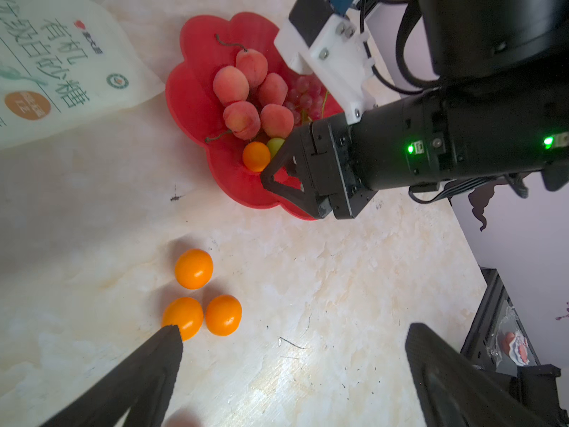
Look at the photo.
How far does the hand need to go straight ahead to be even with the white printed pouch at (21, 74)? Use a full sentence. The along-axis distance from the fingertips to the white printed pouch at (21, 74) works out to 0.159 m.
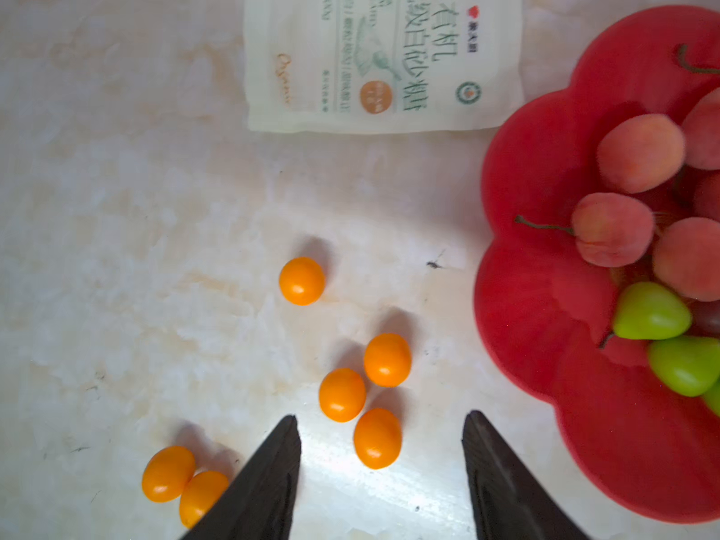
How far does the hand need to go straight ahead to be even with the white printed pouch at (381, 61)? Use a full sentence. The along-axis distance from the fingertips to the white printed pouch at (381, 61) works out to 0.210 m.
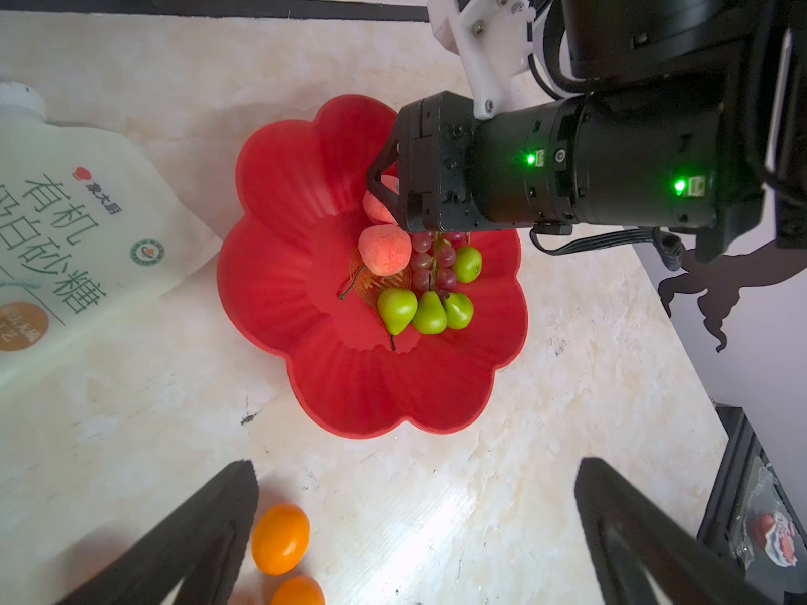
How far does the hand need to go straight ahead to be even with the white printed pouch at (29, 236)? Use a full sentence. The along-axis distance from the fingertips to the white printed pouch at (29, 236) works out to 0.121 m.
